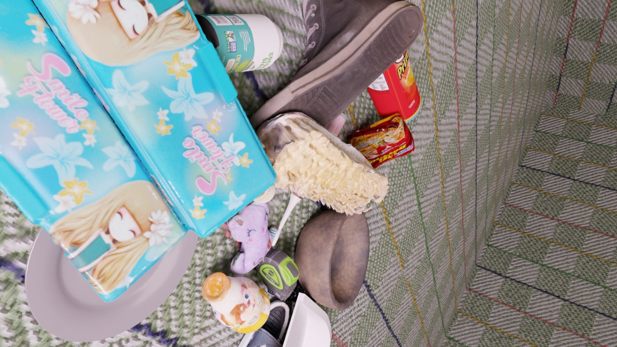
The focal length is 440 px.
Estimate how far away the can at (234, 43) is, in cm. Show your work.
Edge pixels: (204, 34), (282, 34)
Real size parallel to the image plane ~ 7.6 cm
Apparent size = 282 - 204 = 78 px
Distance = focal length * real size / apparent size = 440 * 7.6 / 78 = 42.9 cm
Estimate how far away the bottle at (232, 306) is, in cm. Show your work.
Edge pixels: (203, 297), (269, 298)
Real size parallel to the image plane ~ 8.2 cm
Apparent size = sqrt((269 - 203)**2 + (298 - 297)**2) = 66 px
Distance = focal length * real size / apparent size = 440 * 8.2 / 66 = 54.7 cm
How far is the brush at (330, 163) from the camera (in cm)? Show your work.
Edge pixels: (261, 125), (377, 202)
Real size parallel to the image plane ~ 18.0 cm
Apparent size = sqrt((377 - 261)**2 + (202 - 125)**2) = 139 px
Distance = focal length * real size / apparent size = 440 * 18.0 / 139 = 57.0 cm
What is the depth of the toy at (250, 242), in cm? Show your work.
Edge pixels: (247, 205), (253, 269)
Real size parallel to the image plane ~ 8.1 cm
Apparent size = sqrt((253 - 247)**2 + (269 - 205)**2) = 64 px
Distance = focal length * real size / apparent size = 440 * 8.1 / 64 = 55.7 cm
